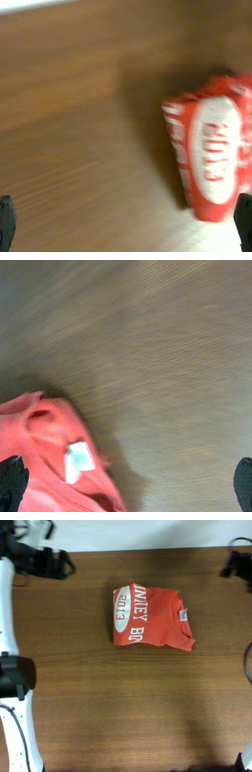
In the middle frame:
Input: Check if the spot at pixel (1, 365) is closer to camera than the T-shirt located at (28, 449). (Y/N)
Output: N.
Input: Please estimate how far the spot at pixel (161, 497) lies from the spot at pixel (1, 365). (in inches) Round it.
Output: 11 in.
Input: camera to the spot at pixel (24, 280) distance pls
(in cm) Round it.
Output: 29 cm.
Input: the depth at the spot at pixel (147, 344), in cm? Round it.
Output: 24 cm.
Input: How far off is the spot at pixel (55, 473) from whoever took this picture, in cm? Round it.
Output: 26 cm.
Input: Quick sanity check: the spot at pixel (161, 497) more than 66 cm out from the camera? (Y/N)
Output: N.
